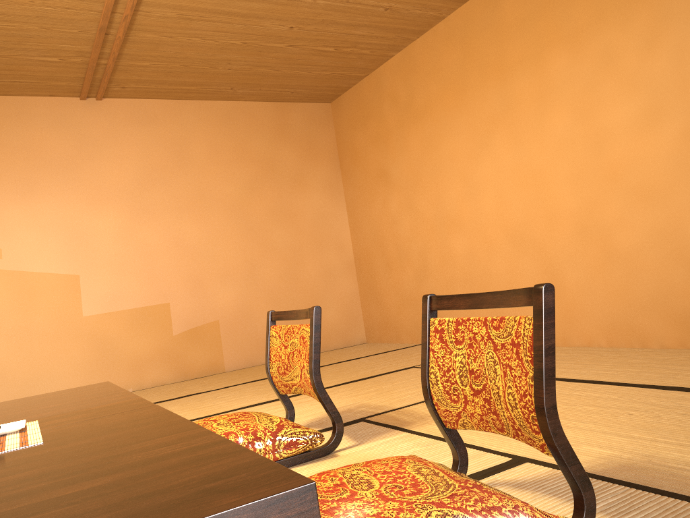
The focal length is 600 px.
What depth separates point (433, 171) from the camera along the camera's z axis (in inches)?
192

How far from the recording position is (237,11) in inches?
155

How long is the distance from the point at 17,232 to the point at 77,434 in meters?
3.91

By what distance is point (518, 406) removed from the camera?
130 cm

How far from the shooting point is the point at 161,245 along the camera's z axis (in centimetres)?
522

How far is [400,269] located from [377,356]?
934 millimetres

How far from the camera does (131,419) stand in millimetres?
1458

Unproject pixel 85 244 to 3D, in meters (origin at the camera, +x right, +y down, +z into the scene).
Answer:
(-2.14, -0.22, 4.93)

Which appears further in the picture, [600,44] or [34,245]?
[34,245]

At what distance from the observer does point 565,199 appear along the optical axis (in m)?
3.77

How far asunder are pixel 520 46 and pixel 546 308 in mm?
3215

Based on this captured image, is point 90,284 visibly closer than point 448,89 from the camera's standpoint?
No

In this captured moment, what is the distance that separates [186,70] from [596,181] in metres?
3.21

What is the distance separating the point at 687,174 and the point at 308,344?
2222mm

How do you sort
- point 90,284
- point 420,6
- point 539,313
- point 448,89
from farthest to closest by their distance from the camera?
point 90,284
point 448,89
point 420,6
point 539,313

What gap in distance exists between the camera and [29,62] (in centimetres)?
423

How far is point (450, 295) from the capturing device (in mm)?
1561

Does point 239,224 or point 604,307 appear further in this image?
point 239,224

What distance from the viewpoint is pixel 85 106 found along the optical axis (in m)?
5.03

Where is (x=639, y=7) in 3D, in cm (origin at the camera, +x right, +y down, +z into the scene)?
(158, -141, 320)

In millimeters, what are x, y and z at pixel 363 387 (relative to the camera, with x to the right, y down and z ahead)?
(109, 683, 3506)

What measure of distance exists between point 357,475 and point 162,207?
4328 millimetres

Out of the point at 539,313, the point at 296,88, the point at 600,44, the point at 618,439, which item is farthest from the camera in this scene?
the point at 296,88
